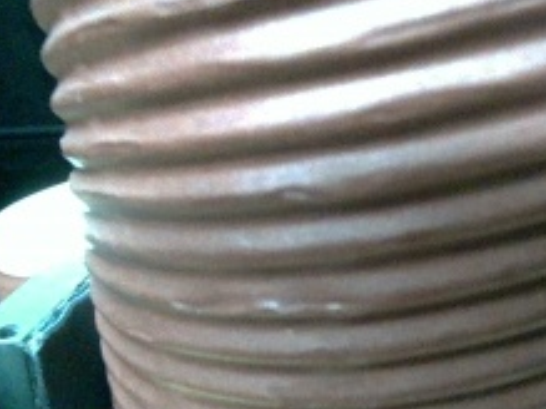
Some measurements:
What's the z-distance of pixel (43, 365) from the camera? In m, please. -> ~0.07 m
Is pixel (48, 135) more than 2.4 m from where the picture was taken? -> No
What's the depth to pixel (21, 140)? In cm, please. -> ~134 cm
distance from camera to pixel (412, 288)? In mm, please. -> ~43 mm
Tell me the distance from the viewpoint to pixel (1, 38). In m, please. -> ~1.29 m
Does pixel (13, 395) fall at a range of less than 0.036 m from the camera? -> No
